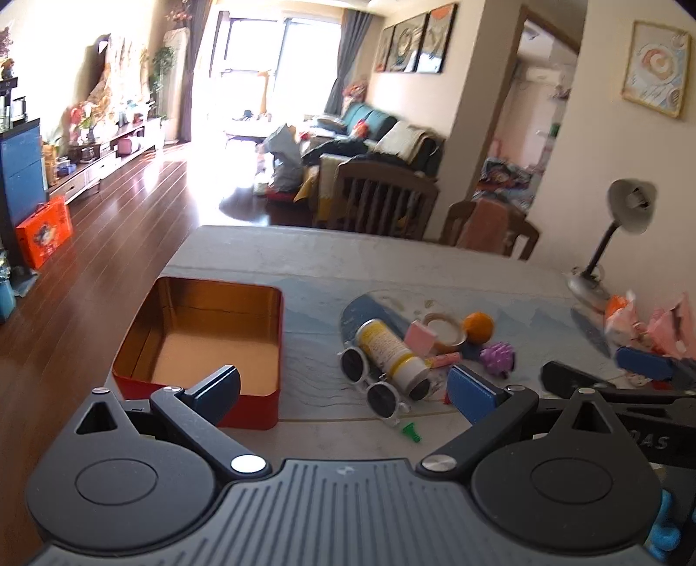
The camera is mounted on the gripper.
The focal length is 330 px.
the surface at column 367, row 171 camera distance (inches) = 51.2
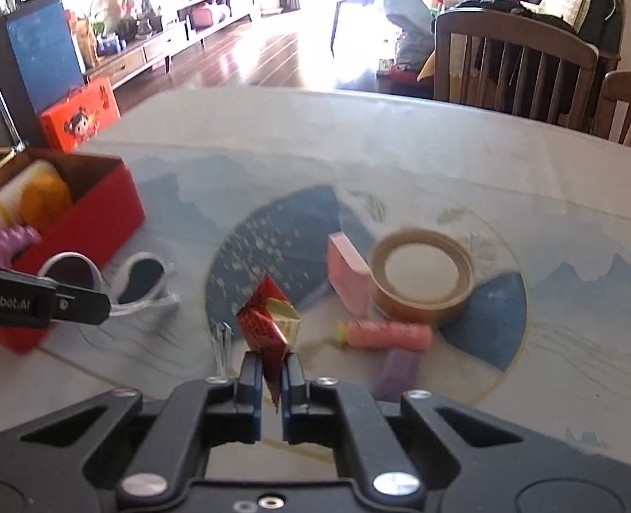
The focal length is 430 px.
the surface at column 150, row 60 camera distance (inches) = 103.8
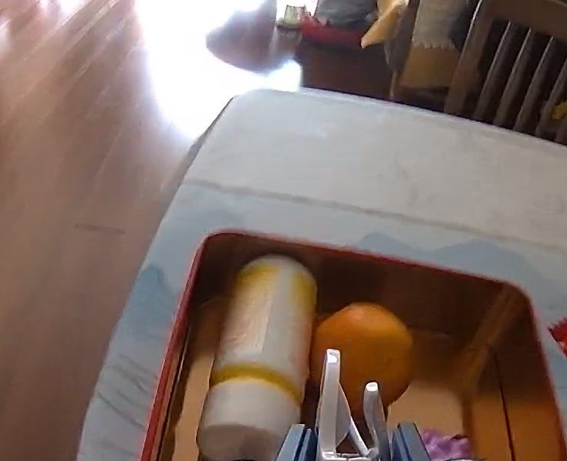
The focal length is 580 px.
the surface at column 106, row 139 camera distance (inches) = 70.5
